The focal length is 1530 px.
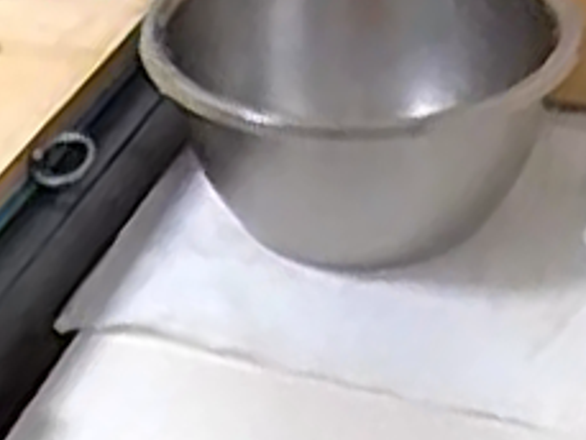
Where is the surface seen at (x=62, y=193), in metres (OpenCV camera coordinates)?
(-0.100, -0.012, 0.678)

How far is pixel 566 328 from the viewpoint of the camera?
2.067 ft

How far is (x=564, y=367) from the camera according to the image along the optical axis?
2.020 feet

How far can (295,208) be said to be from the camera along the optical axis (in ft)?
2.193

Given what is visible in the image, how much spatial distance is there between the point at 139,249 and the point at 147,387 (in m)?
0.087

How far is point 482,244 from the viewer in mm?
701

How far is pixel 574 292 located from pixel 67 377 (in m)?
0.214

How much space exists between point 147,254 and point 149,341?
5.9 centimetres

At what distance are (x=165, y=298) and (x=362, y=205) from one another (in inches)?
3.78

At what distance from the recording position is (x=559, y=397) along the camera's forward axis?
23.81 inches

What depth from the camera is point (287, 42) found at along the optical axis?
713mm

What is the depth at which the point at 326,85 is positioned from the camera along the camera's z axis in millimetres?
699

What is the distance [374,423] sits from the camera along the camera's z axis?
61.4 centimetres

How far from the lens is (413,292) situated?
2.190ft

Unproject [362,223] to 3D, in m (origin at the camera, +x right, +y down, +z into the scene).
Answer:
(0.030, 0.002, 0.667)

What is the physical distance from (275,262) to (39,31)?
174mm

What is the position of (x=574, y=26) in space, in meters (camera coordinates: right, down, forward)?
(0.128, -0.088, 0.688)

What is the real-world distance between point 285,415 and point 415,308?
0.079 metres
